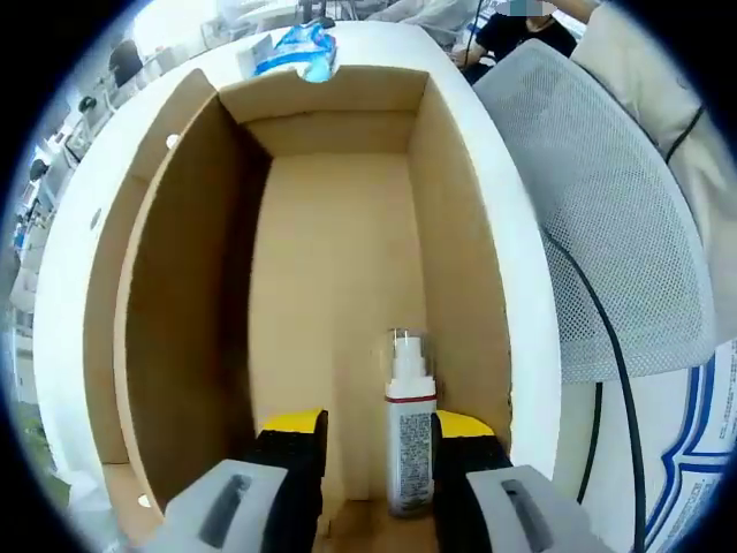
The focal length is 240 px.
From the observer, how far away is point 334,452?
137 mm

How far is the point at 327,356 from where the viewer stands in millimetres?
151

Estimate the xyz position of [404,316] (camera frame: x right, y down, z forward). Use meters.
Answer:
(0.016, 0.011, 0.162)

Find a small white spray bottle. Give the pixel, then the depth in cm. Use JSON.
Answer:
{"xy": [410, 444], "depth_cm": 11.6}

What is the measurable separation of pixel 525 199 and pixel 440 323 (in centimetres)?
17.1

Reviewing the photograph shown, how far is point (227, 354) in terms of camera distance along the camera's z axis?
141 millimetres

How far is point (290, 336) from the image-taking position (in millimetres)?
151

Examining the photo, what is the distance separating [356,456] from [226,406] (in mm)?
95

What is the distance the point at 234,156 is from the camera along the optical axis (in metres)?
0.140

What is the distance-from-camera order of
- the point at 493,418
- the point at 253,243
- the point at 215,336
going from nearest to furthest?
the point at 493,418, the point at 215,336, the point at 253,243

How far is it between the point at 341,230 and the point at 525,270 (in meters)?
0.154

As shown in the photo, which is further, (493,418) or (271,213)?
(271,213)

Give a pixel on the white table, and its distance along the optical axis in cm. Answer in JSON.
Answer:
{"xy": [523, 323], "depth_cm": 17.0}

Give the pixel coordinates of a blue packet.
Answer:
[302,51]

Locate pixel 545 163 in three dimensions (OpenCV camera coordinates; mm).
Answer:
(205, -170, 215)

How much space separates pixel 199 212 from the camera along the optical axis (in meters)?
0.113

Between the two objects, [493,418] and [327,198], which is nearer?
[493,418]

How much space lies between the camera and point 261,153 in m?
0.167

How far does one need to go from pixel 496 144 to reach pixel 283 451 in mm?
319

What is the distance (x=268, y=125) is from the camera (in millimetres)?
137

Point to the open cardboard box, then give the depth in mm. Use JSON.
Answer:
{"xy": [184, 345], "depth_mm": 100}
